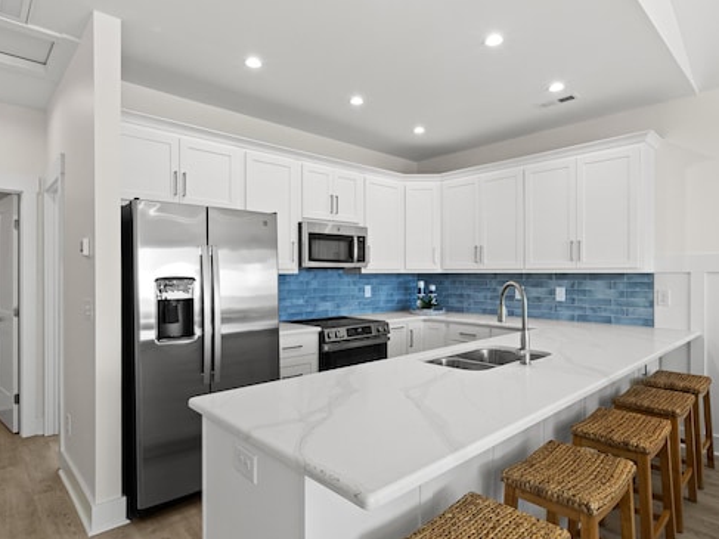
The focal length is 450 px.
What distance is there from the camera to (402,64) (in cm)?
281

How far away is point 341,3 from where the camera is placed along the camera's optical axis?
2.18 meters

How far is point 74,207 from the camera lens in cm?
267

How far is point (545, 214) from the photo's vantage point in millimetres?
3740

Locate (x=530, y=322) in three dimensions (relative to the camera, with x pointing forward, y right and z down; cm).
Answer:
(389, 148, 46)

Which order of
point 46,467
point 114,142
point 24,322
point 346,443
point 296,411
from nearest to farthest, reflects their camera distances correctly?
point 346,443 < point 296,411 < point 114,142 < point 46,467 < point 24,322

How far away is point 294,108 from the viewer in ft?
11.7

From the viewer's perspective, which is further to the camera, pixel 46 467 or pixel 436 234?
pixel 436 234

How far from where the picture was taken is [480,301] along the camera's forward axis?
15.0 feet

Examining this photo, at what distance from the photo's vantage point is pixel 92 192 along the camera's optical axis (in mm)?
2331

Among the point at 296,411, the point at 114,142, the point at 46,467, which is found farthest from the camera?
the point at 46,467

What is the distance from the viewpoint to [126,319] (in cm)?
246

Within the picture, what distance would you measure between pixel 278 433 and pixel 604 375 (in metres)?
1.37

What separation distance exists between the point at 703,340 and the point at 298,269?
3.06 m

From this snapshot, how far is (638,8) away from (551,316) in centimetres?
255

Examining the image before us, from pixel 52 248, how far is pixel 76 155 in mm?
1421

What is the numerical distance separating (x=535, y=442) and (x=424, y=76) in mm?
2308

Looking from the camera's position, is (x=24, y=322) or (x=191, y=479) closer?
(x=191, y=479)

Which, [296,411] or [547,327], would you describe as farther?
[547,327]

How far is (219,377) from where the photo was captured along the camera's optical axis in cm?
265

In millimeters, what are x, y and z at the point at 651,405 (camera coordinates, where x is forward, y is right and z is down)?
(2283, 1484, 689)

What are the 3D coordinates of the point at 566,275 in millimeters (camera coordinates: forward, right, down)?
(3962, 1825, 51)

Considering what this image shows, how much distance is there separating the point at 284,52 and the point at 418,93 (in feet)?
3.53
